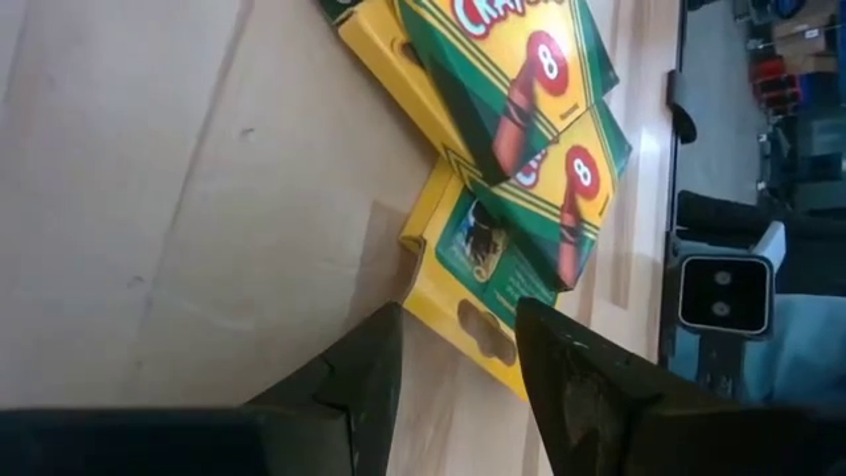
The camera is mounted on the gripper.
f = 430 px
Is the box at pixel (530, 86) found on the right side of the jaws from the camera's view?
yes
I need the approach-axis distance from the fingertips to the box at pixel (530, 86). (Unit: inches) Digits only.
1.2
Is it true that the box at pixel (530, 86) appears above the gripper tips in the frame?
yes
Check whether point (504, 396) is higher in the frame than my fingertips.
no
